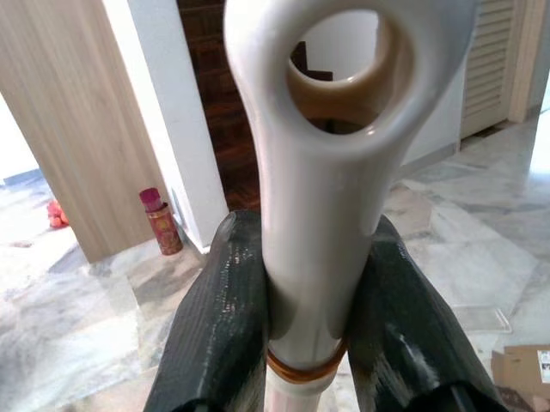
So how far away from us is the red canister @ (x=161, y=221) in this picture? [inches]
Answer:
57.7 in
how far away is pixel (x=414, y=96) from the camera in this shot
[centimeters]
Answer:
6.4 cm
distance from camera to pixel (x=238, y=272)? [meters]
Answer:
0.067 m
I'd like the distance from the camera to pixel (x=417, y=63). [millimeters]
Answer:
63 mm
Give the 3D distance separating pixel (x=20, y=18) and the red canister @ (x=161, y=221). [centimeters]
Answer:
85.0 cm
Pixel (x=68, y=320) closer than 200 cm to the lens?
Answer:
yes
